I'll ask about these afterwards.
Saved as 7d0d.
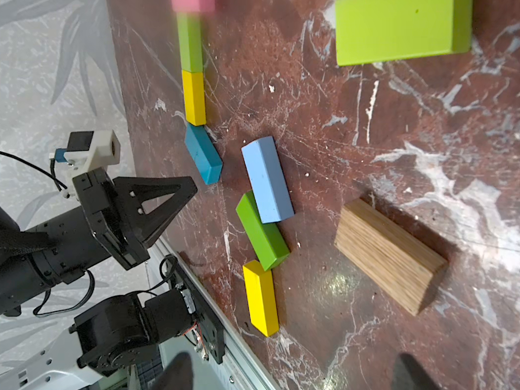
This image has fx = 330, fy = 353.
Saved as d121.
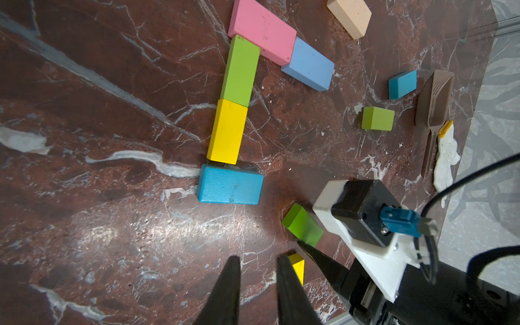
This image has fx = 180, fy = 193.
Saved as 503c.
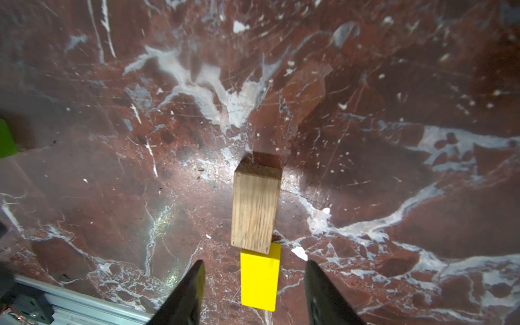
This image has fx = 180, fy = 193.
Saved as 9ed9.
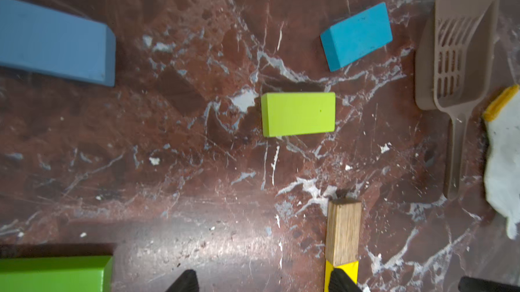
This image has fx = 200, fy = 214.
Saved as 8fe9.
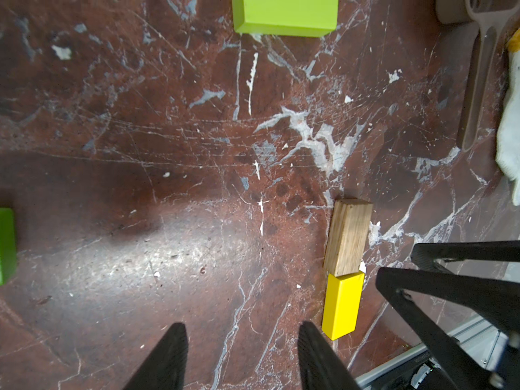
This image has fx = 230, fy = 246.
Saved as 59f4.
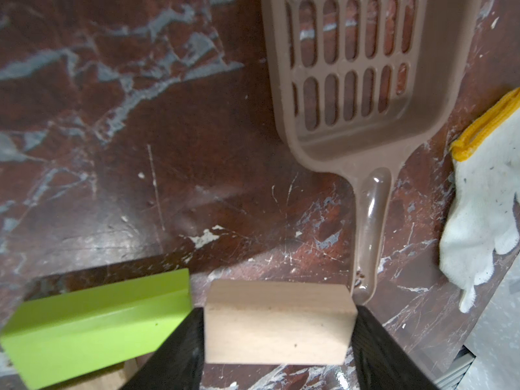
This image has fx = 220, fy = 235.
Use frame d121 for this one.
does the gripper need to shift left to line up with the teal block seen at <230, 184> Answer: yep
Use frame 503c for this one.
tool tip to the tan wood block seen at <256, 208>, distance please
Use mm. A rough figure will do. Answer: 34 mm
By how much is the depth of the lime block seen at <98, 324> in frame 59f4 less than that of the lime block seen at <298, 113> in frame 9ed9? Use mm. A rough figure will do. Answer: 70 mm
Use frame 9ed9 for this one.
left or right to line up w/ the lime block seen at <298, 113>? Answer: right
